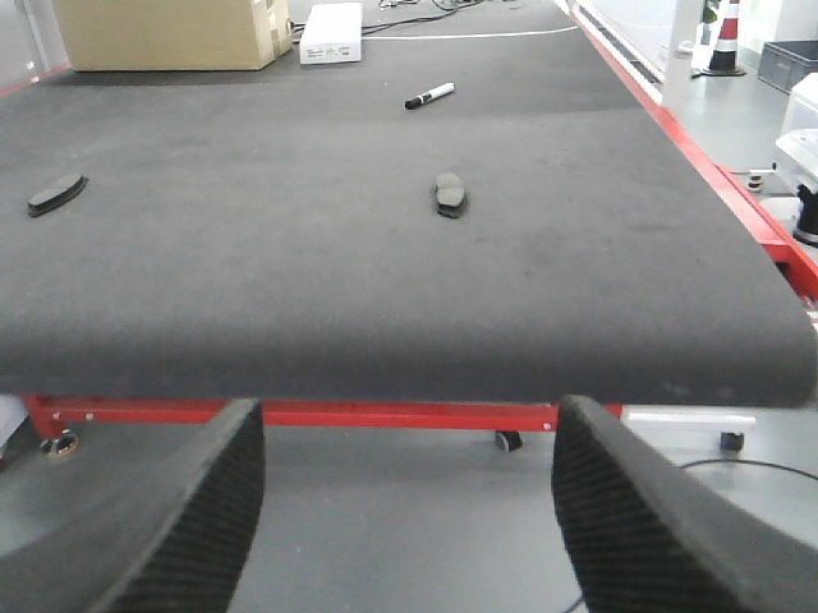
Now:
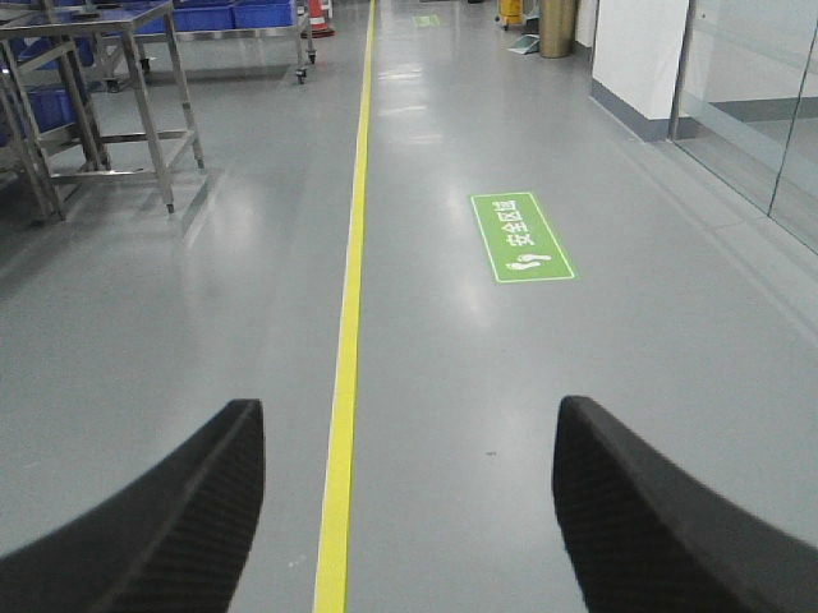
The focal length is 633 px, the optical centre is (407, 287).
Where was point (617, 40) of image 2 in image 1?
out of view
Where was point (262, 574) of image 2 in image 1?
[443, 542]
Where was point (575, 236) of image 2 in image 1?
out of view
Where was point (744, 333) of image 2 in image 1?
out of view
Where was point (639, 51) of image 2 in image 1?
out of view
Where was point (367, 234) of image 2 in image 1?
hidden
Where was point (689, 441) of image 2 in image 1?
out of view
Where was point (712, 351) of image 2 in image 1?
out of view
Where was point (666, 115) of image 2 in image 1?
out of view
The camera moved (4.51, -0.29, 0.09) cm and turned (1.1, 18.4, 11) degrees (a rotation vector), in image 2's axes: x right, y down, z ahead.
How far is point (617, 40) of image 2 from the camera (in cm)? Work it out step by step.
In image 1: out of view, so can't triangulate
Depth by eye ~ 353.5 cm
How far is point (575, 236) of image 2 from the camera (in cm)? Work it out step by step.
In image 1: out of view, so can't triangulate
Depth by eye ~ 237.7 cm
